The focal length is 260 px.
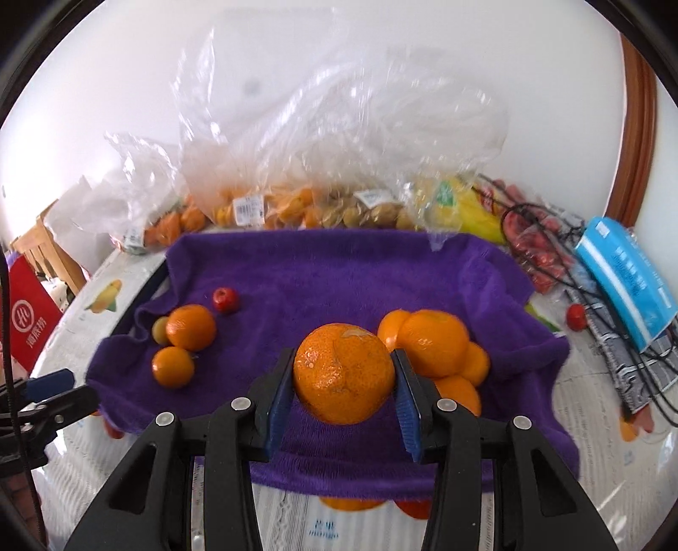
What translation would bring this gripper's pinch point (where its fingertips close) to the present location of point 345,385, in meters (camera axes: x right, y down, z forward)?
(0.000, -0.003, -0.043)

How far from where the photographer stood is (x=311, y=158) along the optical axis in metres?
0.253

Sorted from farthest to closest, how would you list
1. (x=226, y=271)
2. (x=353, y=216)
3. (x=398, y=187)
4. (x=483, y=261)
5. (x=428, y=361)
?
(x=353, y=216) > (x=226, y=271) > (x=398, y=187) > (x=483, y=261) > (x=428, y=361)

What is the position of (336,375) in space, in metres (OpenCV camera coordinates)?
(-0.003, 0.031, 0.088)

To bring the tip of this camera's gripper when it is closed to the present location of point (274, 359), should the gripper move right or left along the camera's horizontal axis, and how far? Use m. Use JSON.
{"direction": "left", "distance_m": 0.052}

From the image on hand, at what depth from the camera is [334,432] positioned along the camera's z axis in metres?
0.142

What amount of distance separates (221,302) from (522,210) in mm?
344

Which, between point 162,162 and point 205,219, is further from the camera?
point 205,219

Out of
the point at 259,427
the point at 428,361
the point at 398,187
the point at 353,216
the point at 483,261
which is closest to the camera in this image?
the point at 259,427

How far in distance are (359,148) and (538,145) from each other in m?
0.324

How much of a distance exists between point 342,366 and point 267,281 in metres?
0.178

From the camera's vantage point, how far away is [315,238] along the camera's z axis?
0.254 metres

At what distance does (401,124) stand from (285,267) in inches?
7.04

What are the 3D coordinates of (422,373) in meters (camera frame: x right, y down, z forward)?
(0.042, 0.045, 0.128)

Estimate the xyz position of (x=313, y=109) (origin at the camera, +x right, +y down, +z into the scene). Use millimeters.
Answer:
(-27, -160, 194)

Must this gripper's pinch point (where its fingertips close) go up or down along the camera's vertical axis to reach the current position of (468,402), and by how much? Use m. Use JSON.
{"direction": "down", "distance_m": 0.023}

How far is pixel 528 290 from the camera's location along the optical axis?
0.659 feet

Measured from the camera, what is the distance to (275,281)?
0.809 ft

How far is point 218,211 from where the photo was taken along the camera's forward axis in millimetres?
331

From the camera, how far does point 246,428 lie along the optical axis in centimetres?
6.6

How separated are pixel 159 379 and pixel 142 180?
22.7 cm

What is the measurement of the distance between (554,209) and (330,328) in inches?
15.08

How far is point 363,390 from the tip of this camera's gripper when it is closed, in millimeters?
42

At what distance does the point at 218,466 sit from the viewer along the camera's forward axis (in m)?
0.047

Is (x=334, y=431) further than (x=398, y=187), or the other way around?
(x=398, y=187)

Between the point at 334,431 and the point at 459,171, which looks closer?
the point at 334,431

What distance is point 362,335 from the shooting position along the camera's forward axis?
3.99 inches
